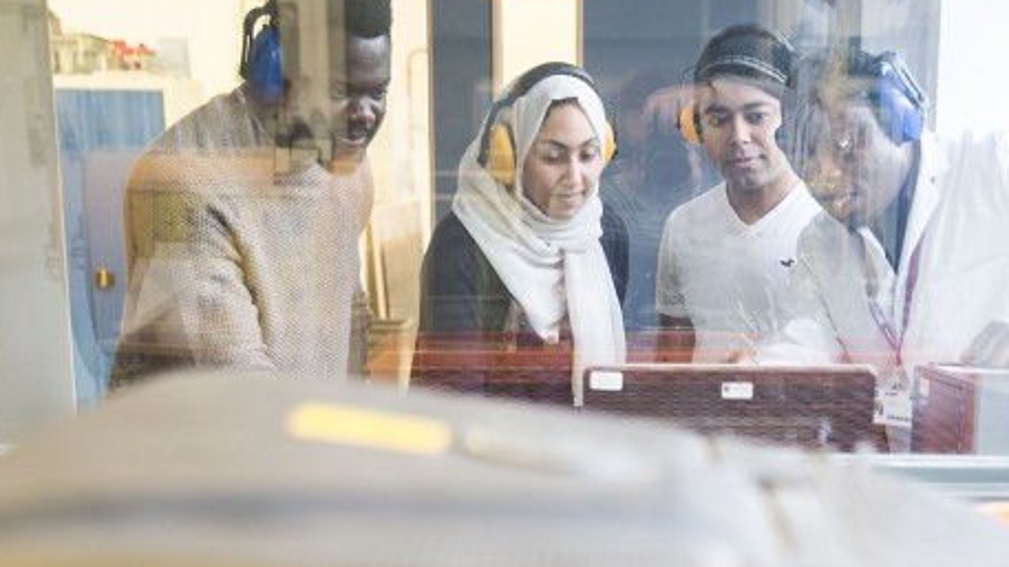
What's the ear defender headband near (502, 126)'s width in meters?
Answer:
0.18
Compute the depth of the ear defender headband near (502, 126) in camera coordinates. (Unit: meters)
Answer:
2.09
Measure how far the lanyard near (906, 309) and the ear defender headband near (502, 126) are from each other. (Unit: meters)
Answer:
0.65
